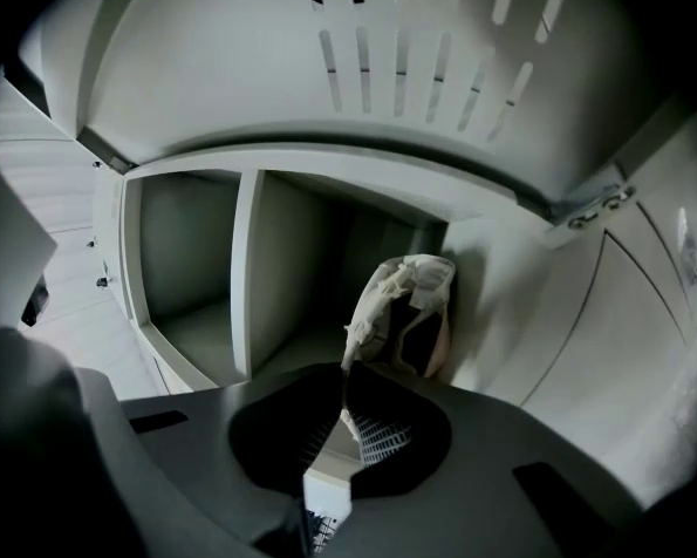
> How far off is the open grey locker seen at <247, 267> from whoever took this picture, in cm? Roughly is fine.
Its depth is about 16 centimeters.
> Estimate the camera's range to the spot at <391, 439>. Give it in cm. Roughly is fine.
It's roughly 6 centimeters from the lens.
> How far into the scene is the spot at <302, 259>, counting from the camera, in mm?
It's about 307 millimeters away.
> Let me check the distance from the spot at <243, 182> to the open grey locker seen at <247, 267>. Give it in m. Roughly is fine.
I'd say 0.08 meters.
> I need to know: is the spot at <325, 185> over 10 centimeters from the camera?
yes
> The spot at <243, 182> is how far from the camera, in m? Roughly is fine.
Estimated at 0.13 meters.
